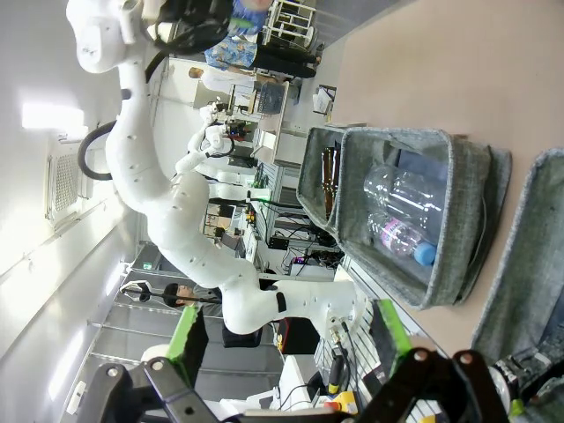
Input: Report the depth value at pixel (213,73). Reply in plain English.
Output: Somewhere near 4.5 m.
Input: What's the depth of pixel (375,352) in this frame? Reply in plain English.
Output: It's about 0.8 m away.
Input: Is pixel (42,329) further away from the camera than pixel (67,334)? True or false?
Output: false
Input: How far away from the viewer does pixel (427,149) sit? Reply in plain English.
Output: That's 0.4 m.
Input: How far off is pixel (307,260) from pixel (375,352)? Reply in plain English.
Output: My estimate is 1.8 m.
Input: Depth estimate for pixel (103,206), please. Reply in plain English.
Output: Approximately 3.6 m.
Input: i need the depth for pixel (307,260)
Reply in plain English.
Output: Estimated at 2.6 m.
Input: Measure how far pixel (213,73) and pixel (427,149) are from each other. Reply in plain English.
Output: Around 4.8 m.
